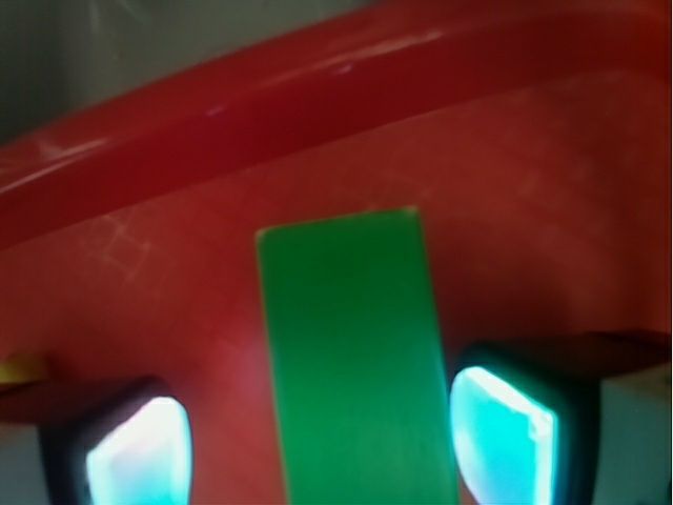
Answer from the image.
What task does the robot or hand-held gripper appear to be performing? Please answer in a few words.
Picking up a green block
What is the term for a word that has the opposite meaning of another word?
A word that has the opposite meaning of another word is called an antonym.
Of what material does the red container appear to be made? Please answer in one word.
Plastic
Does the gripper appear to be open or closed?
The gripper appears to be open, with its two fingers set well apart.
i need the depth for the green block at pixel <357, 357>
In centimetres, please.
7.0 cm
